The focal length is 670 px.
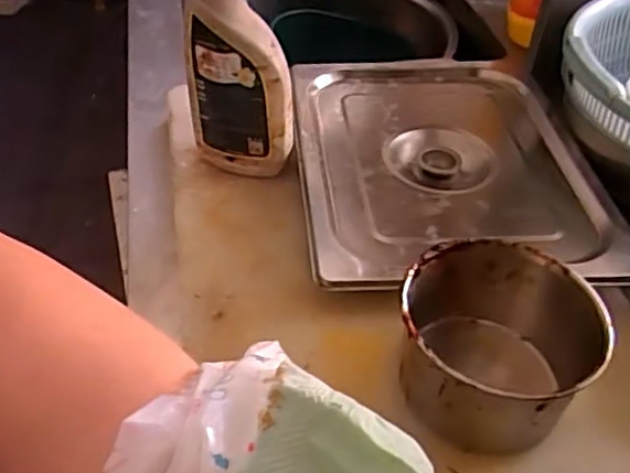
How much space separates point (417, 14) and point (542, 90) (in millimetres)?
382

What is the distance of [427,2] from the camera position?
1058mm

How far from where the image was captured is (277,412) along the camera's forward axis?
0.196m

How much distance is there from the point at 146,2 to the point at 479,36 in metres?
0.534

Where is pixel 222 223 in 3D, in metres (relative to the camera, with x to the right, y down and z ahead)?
(-0.087, -0.013, 0.608)

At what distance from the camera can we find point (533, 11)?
815 mm

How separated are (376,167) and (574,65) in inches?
8.31

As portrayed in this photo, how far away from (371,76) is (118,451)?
605mm

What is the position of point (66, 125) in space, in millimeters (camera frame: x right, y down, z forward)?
(-835, -374, 2148)

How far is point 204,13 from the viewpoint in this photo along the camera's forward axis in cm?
54.3

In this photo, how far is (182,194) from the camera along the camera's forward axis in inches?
24.84

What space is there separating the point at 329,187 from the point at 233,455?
431 mm

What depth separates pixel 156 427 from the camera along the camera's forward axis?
193mm

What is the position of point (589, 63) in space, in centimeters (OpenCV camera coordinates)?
(24.3, -15.8, 62.6)

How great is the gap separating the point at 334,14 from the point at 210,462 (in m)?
1.005

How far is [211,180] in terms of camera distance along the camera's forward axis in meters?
0.643

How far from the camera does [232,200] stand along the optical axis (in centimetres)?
61.8

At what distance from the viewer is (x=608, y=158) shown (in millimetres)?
653
